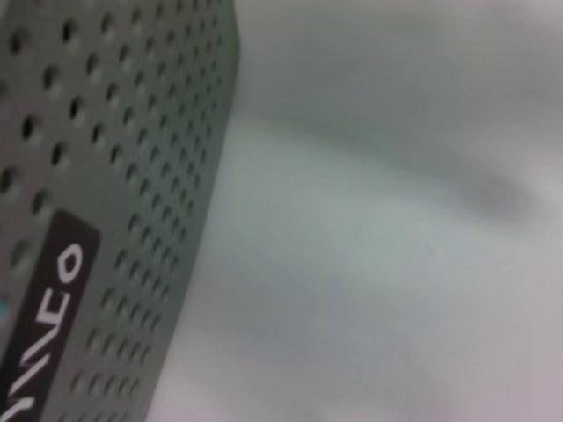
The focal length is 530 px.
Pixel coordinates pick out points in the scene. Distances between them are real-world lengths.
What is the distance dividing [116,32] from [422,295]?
14.5 centimetres

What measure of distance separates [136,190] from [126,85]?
2.9 centimetres

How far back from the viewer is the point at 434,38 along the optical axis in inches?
9.65

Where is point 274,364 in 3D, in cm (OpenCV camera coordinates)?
(0.0, 5.6, 20.1)

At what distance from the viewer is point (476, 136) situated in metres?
0.23

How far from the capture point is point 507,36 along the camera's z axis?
243 millimetres

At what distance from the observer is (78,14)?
0.329 feet

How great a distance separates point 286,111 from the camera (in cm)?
23.8

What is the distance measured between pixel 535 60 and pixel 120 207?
0.20 meters

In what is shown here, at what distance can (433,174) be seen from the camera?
8.77 inches

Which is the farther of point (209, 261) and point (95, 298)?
point (209, 261)

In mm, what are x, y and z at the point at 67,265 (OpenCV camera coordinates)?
(-44, 11, 113)

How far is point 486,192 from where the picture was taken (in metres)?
0.22

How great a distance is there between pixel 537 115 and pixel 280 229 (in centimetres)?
12.0

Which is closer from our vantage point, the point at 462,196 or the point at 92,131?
the point at 92,131

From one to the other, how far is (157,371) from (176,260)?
0.137ft

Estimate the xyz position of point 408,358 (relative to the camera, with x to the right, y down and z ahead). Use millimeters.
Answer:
(49, 53, 198)

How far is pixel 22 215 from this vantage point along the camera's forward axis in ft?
0.31

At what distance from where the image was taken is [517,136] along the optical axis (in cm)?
22.6

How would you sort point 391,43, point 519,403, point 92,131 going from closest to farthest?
1. point 92,131
2. point 519,403
3. point 391,43

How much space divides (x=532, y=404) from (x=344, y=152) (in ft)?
0.39

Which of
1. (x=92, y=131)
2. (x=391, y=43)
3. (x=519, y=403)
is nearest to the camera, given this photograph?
(x=92, y=131)

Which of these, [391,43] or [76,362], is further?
[391,43]
